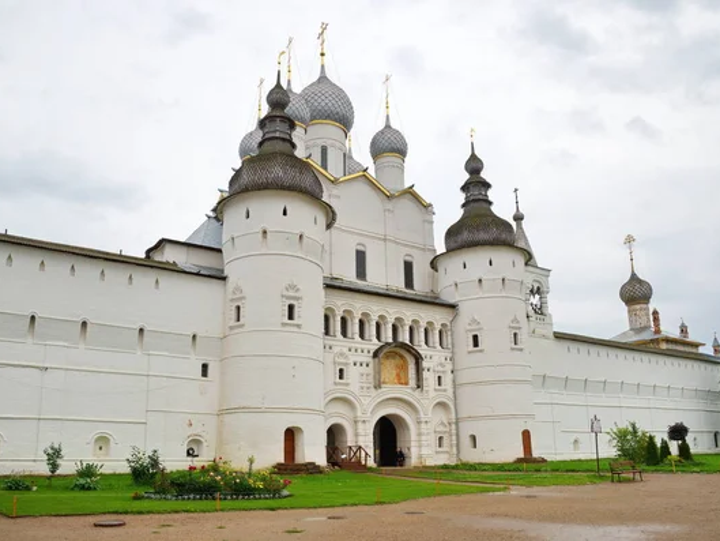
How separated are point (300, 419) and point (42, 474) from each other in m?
8.67

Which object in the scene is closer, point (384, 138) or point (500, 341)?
point (500, 341)

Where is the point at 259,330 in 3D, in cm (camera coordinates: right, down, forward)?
(-374, 222, 2578)

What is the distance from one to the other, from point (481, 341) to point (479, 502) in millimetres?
18035

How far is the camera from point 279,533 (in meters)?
10.6

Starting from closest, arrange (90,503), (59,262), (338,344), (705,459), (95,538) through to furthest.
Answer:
1. (95,538)
2. (90,503)
3. (59,262)
4. (338,344)
5. (705,459)

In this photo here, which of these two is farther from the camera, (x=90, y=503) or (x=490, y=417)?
(x=490, y=417)

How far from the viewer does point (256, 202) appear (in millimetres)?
27162

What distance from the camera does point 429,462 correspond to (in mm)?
31163

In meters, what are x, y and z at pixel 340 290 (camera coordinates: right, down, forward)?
(-0.81, 0.87, 29.72)

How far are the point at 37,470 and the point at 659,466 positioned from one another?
22.4 meters

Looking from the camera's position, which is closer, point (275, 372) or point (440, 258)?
point (275, 372)

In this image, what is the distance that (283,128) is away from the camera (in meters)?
29.8

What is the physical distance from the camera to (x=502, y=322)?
33236mm

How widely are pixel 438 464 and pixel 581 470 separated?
7.17m

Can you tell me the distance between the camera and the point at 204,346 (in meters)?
26.1

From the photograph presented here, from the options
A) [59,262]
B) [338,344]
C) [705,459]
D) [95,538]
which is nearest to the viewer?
[95,538]

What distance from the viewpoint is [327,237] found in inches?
1286

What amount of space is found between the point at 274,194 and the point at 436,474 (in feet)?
39.6

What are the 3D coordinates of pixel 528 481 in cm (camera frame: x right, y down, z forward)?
(514, 643, 2142)

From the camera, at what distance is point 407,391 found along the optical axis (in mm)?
30979

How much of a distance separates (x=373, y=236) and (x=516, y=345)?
8613 mm

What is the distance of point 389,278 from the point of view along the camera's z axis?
34399 mm
